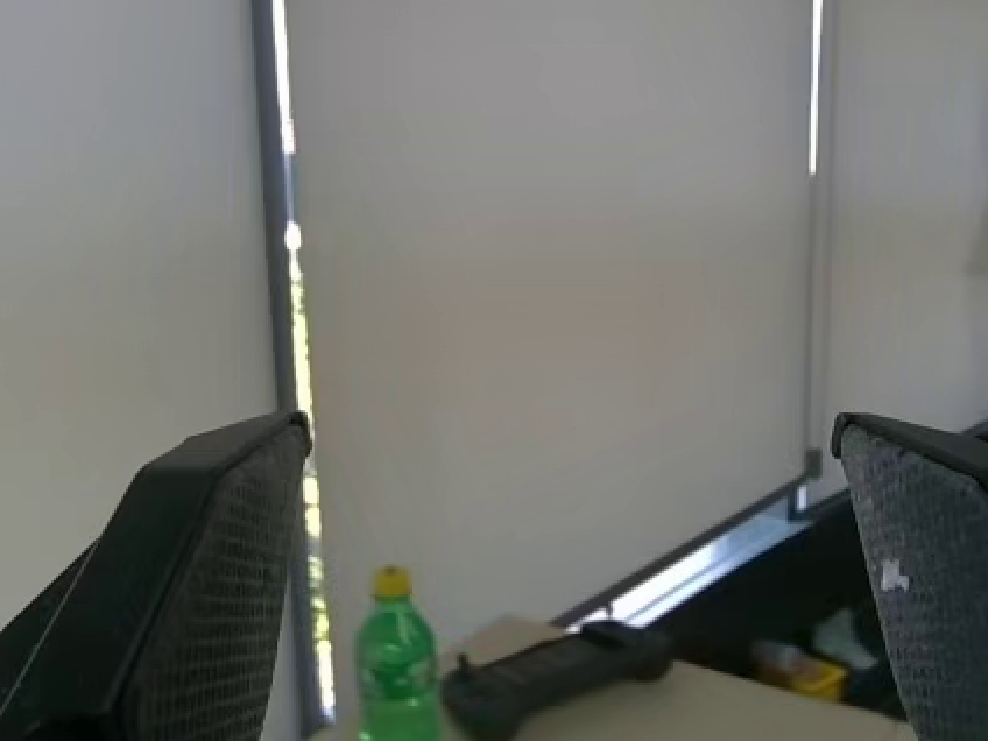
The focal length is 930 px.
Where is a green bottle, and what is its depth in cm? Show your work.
Pixel: (397, 669)
Edges: (358, 674), (437, 669)
Span in pixels = √((437 - 358)² + (674 - 669)²) = 79 px
Real span ≈ 6.0 cm
Distance from the camera = focal length × real span / span in pixels = 930 × 6.0 / 79 = 70.6 cm
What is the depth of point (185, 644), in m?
0.069
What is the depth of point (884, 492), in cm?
9.5
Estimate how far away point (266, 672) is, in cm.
9.0
